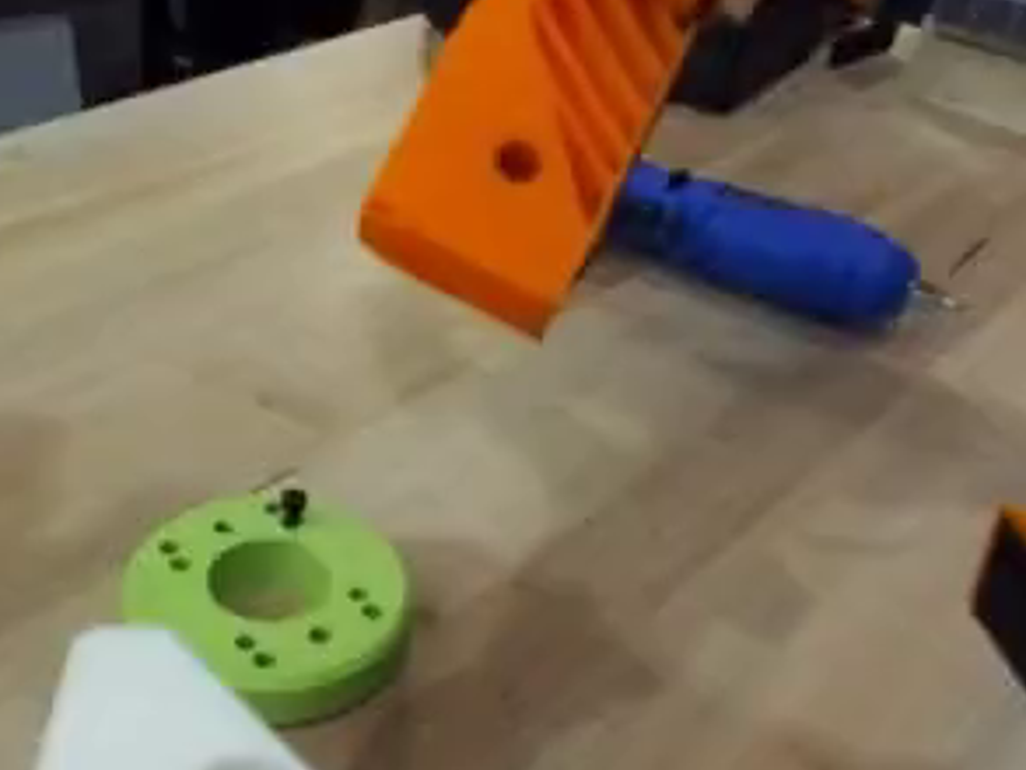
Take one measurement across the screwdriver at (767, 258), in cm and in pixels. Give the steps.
True size ≈ 4.5 cm
Edge pixels: (756, 299), (784, 201)
Apparent size = √((784 − 756)² + (299 − 201)²) = 102 px
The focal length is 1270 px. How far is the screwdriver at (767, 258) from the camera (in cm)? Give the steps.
Depth = focal length × true size ÷ apparent size = 1270 × 4.5 ÷ 102 = 56.0 cm
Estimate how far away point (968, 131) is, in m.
0.800
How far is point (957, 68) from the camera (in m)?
0.807
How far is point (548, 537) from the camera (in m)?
0.453
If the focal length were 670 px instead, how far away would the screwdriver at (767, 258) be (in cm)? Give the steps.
Depth = focal length × true size ÷ apparent size = 670 × 4.5 ÷ 102 = 29.6 cm
